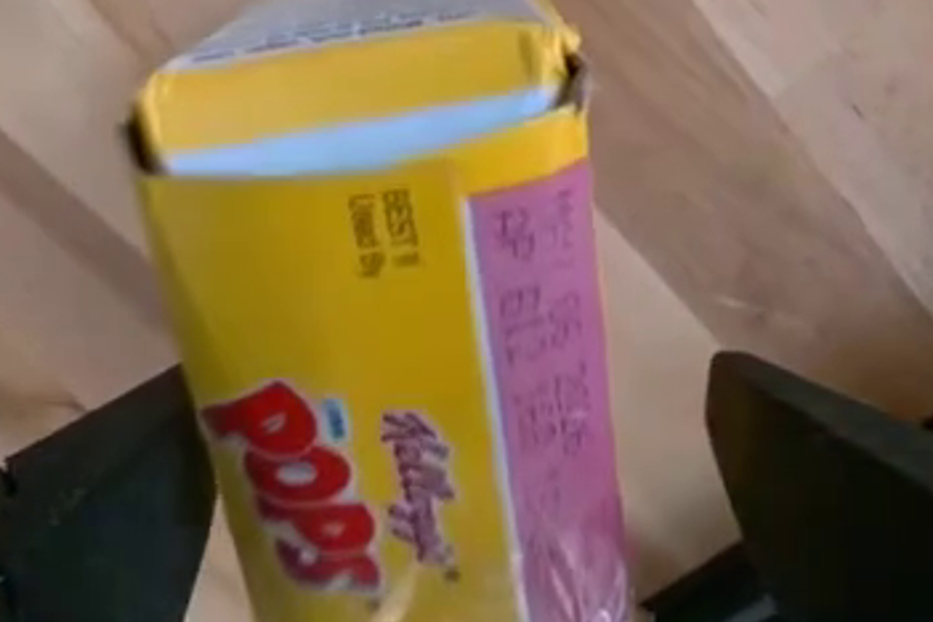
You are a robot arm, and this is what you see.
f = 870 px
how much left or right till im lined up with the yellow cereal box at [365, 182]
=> For the fingers to line up with the yellow cereal box at [365, 182], the hand should shift 1.3 centimeters to the left.
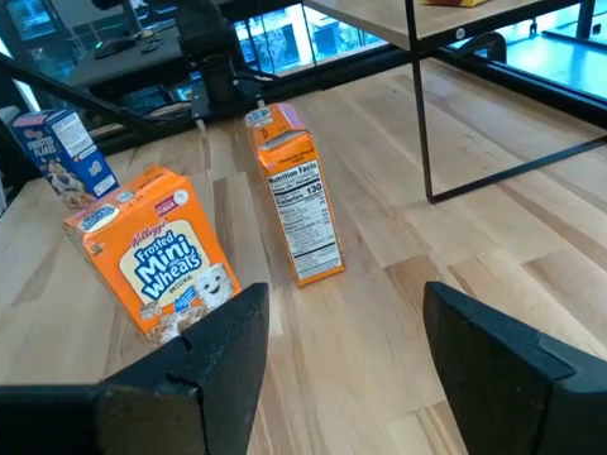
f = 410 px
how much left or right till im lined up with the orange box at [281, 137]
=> For the fingers to line up with the orange box at [281, 137], the hand should shift 3.1 centimeters to the left.
